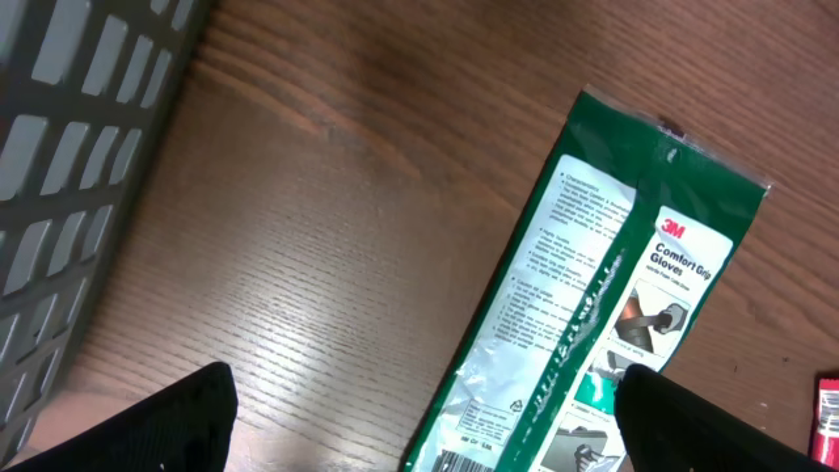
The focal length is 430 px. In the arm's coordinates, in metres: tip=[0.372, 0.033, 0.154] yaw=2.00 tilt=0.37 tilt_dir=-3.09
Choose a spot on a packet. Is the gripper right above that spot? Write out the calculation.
Packet: at (639, 211)
Where the gripper would land: (382, 263)
Offset right in the picture ≈ 0.156 m
Offset up in the picture ≈ 0.032 m
Picture right, in the arm's axes = (cos(yaw), sin(yaw)) = (cos(2.00), sin(2.00)) = (-0.416, 0.909)
Picture up, in the arm's axes = (-sin(yaw), cos(yaw)) = (-0.909, -0.416)
Move = offset right × picture right + offset up × picture up = 0.156 × (-0.416, 0.909) + 0.032 × (-0.909, -0.416) = (-0.094, 0.128) m
Target = tip + move = (0.372, 0.033) + (-0.094, 0.128) = (0.278, 0.161) m
Length of the move = √((-0.094)² + 0.128²) = 0.159 m
Lined up (within 0.02 m)? 0.159 ≥ 0.02, so no
